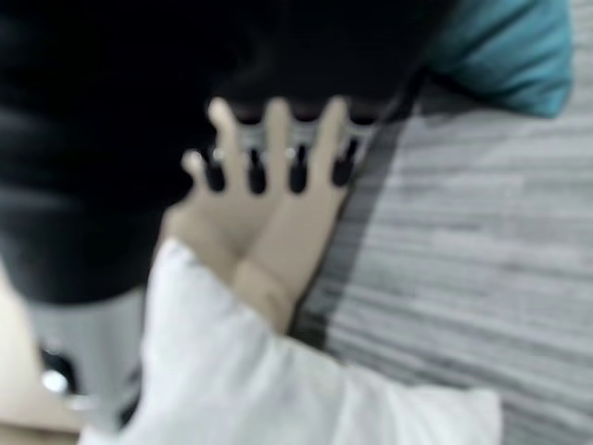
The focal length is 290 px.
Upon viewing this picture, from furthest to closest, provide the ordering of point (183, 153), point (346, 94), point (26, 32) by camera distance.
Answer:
point (346, 94), point (183, 153), point (26, 32)

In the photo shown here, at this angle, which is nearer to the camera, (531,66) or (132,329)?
(132,329)

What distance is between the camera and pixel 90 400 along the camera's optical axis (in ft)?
0.271

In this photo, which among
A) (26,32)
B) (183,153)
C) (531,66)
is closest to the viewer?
(26,32)

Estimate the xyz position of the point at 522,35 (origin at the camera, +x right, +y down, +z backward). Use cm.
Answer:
(36.2, -30.4, -43.6)

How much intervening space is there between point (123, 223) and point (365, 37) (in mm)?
67

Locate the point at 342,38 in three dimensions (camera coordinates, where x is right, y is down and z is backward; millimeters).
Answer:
(14, -45, -66)

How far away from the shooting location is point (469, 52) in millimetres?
469

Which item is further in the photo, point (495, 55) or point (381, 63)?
point (495, 55)

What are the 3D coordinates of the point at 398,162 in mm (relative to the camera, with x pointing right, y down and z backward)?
(235, -149, -591)

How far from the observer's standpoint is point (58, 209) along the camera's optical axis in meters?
0.055

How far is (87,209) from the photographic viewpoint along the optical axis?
57 millimetres

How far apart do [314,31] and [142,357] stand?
0.098m

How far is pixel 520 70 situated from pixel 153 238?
2.067 feet

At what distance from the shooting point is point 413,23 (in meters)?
0.063

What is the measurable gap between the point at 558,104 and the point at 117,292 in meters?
0.672

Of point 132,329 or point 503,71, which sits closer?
point 132,329

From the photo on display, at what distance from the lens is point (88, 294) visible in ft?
0.224

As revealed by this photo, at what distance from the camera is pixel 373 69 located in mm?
75

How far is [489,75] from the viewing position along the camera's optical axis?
0.487 m

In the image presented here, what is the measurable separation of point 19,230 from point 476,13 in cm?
59.9

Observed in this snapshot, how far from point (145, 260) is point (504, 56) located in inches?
24.16

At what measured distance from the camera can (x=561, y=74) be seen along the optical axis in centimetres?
45.8
